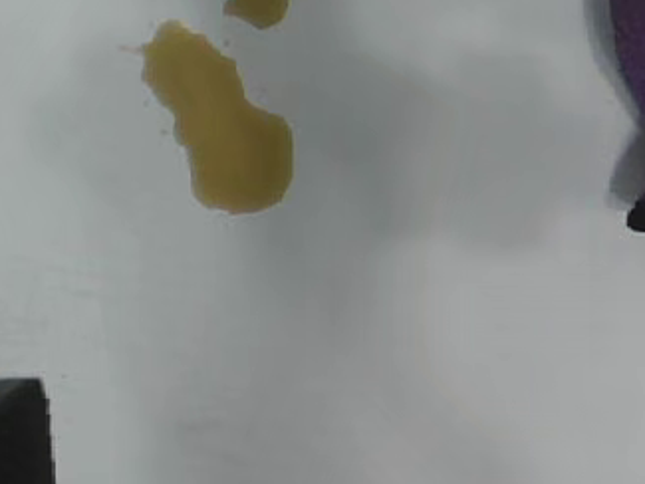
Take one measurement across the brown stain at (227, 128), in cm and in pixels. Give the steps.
Real size ≈ 7.3 cm
Edge pixels: (181, 22), (263, 209)
Apparent size = √((263 − 181)² + (209 − 22)²) = 204 px
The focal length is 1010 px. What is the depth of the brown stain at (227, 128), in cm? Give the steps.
Distance = focal length × real size / apparent size = 1010 × 7.3 / 204 = 36.1 cm
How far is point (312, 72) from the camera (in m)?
0.338
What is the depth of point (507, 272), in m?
0.313
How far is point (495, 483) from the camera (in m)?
0.312
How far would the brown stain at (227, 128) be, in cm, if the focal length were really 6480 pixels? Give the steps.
Distance = focal length × real size / apparent size = 6480 × 7.3 / 204 = 231.9 cm
